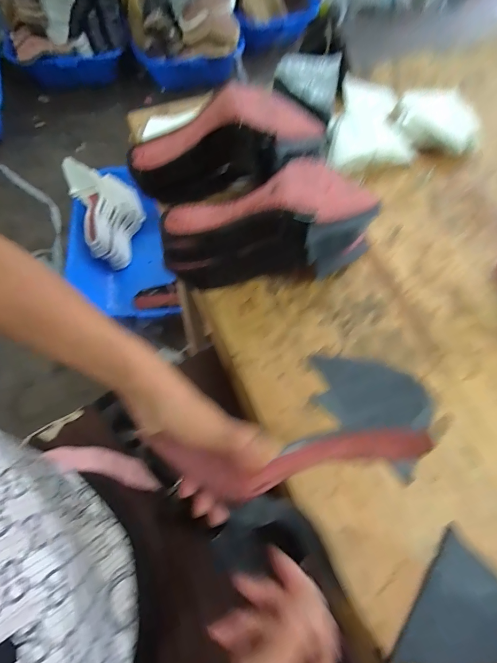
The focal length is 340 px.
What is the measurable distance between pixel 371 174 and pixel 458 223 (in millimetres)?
159

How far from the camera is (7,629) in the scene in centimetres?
17.0

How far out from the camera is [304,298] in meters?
0.469

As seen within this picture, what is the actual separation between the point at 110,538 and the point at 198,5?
183.8 cm

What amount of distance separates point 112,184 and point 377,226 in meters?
0.971

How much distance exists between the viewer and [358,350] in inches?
17.30

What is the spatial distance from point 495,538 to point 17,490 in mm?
442

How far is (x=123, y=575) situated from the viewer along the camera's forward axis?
0.304 m

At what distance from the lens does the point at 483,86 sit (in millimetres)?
703

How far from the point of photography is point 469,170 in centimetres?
58.8

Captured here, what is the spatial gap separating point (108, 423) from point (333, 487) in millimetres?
319

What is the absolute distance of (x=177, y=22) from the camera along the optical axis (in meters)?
1.430

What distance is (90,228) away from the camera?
3.577ft

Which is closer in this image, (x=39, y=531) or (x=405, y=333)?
(x=39, y=531)

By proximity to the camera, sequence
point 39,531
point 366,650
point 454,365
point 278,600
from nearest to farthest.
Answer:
1. point 39,531
2. point 278,600
3. point 366,650
4. point 454,365

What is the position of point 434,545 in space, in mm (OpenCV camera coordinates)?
(190, 218, 352)

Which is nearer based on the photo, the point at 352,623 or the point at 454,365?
the point at 352,623

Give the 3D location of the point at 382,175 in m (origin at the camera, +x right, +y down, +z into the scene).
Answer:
(0.222, -0.257, 0.568)

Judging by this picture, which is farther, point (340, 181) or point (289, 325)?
point (289, 325)

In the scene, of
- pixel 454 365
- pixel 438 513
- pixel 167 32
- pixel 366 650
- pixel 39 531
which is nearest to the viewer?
pixel 39 531

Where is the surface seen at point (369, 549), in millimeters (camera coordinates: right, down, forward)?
(122, 221, 348)

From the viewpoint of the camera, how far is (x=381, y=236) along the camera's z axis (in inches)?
20.34

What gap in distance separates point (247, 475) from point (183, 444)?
0.173ft
